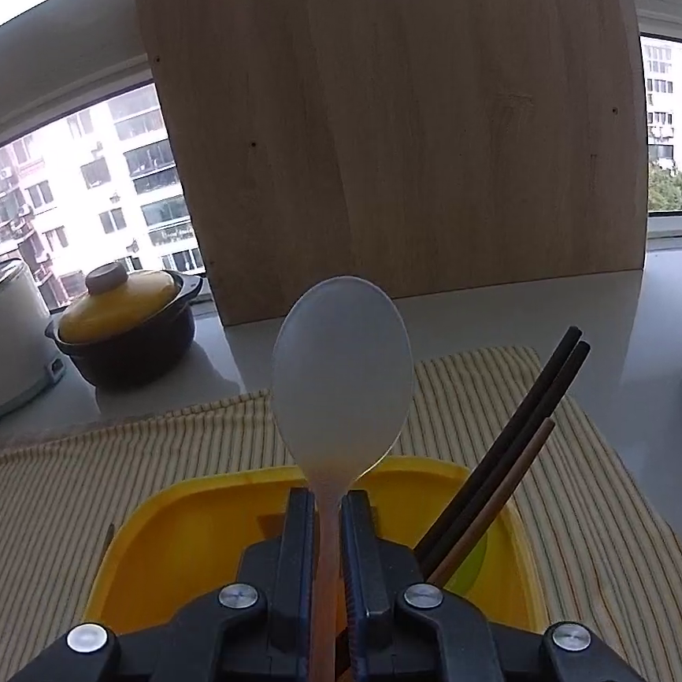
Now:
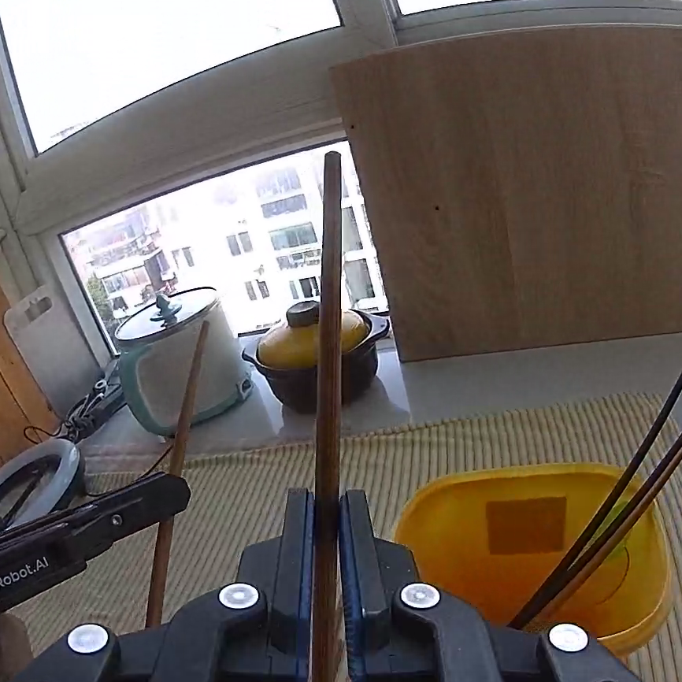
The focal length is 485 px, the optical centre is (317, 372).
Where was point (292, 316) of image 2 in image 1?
[91, 283]
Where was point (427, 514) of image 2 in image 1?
[167, 535]
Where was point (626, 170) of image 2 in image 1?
[484, 94]
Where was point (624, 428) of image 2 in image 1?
[486, 392]
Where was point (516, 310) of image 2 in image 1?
[353, 260]
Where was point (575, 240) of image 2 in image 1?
[421, 175]
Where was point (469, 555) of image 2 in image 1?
hidden
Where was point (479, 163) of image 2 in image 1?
[303, 91]
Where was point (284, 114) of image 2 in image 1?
[90, 56]
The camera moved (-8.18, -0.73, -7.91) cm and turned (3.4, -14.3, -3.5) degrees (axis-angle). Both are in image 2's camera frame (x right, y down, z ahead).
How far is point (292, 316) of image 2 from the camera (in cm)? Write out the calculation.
Same point in image 1: (91, 283)
Lens distortion: too large to triangulate
Depth: about 61.1 cm
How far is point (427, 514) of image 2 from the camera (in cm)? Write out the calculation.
Same point in image 1: (167, 535)
Lens distortion: too large to triangulate
Depth: about 26.6 cm
